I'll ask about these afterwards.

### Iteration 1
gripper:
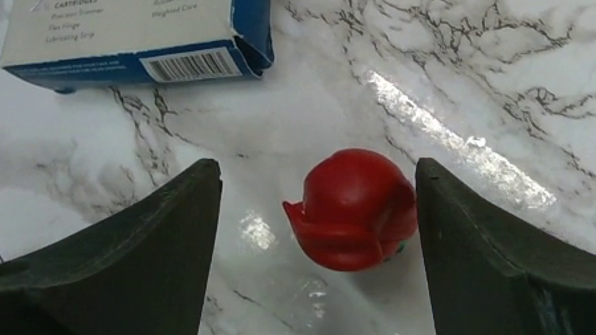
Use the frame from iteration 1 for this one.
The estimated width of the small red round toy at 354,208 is 1.4 in.

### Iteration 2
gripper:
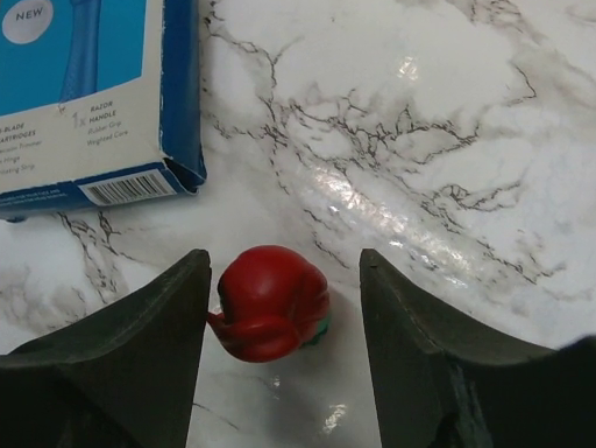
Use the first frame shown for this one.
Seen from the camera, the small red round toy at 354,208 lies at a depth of 5.5 in.
